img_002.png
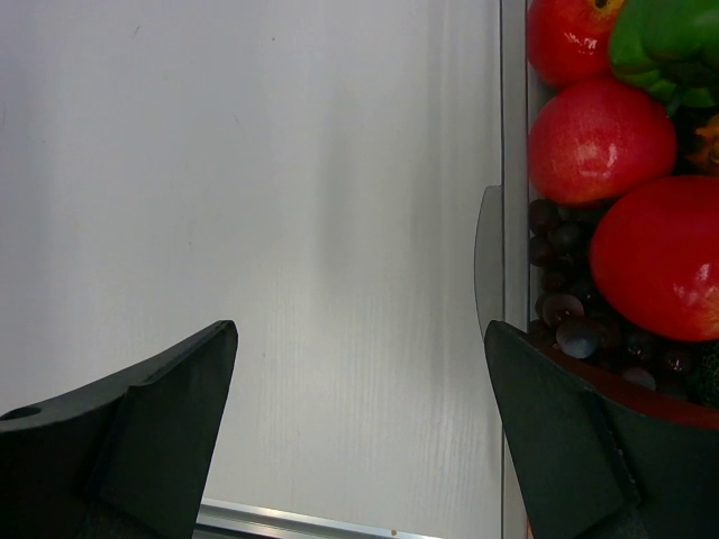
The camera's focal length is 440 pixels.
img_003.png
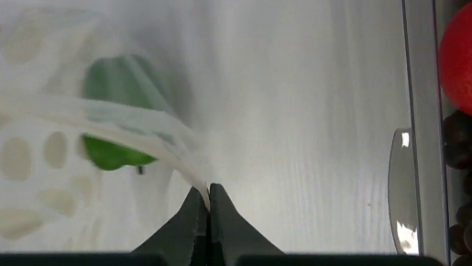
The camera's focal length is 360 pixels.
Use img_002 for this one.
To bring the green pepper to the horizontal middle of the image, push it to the left.
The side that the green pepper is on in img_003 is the left.
